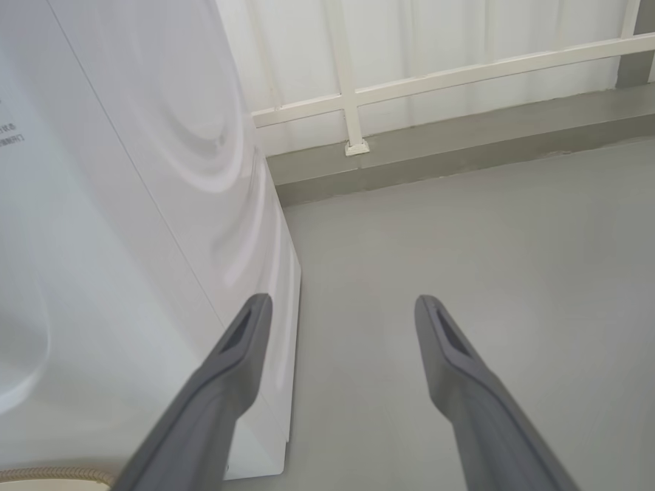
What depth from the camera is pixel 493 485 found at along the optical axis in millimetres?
58

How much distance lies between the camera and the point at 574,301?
595 mm

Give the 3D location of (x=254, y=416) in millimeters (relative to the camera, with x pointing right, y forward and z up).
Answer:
(-80, 379, -186)

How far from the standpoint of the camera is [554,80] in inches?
45.15

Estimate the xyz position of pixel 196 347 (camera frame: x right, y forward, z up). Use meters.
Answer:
(-0.110, 0.297, -0.085)

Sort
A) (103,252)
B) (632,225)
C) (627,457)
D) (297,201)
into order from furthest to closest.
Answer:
1. (297,201)
2. (632,225)
3. (627,457)
4. (103,252)

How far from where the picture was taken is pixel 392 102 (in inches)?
47.25

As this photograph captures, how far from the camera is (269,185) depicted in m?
0.666

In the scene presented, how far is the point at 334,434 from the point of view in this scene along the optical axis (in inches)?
19.42

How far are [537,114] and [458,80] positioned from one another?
0.271 m

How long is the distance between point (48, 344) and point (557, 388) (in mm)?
593

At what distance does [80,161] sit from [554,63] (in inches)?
46.85

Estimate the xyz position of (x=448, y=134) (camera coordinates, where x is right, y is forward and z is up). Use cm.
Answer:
(36.3, 111.8, 33.5)

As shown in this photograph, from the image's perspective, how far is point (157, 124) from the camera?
0.305m

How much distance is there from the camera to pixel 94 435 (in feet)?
1.212

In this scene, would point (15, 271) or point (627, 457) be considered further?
point (627, 457)

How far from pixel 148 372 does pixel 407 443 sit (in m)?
0.341

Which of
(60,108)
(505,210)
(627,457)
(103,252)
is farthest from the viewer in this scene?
(505,210)

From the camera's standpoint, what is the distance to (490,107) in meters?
1.199

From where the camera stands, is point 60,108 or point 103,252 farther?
point 103,252

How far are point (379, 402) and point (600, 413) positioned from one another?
0.289 meters

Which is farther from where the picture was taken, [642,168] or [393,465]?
[642,168]

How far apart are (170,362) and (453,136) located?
102.2 cm
